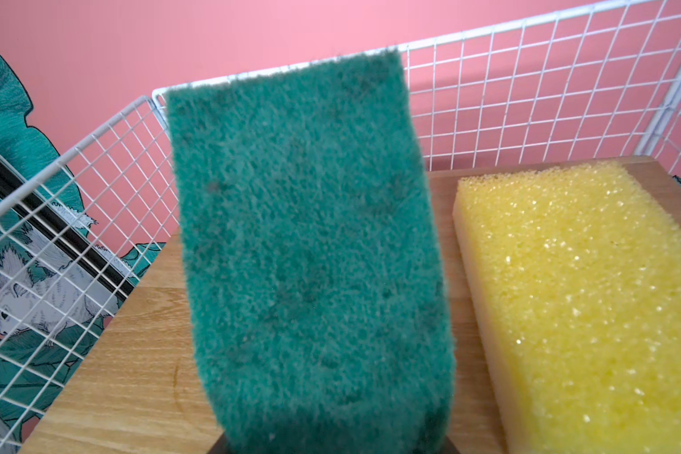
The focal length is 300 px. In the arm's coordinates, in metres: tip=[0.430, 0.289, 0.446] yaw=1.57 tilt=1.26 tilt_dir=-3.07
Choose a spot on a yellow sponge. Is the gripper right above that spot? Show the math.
Yellow sponge: at (618, 325)
Spot straight below the gripper: (331, 433)
Gap right in the picture ≈ 0.091 m
Gap up in the picture ≈ 0.020 m
Picture right, in the arm's axes = (cos(yaw), sin(yaw)) = (cos(1.57), sin(1.57)) = (0.001, 1.000)
Picture up, in the arm's axes = (-sin(yaw), cos(yaw)) = (-1.000, 0.001)
Move = gap right × picture right + gap up × picture up = 0.091 × (0.001, 1.000) + 0.020 × (-1.000, 0.001) = (-0.020, 0.091) m
New position = tip + move = (0.430, 0.289) + (-0.020, 0.091) = (0.410, 0.380) m
Length of the move = √((-0.020)² + 0.091²) = 0.093 m
Lined up (within 0.02 m)? 0.093 ≥ 0.02, so no
